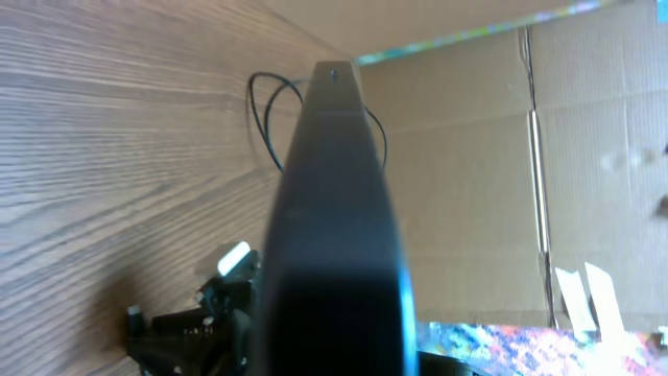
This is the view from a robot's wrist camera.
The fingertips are twenty-five centimetres off the table.
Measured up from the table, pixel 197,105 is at zero centimetres.
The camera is twenty-nine centimetres above the table.
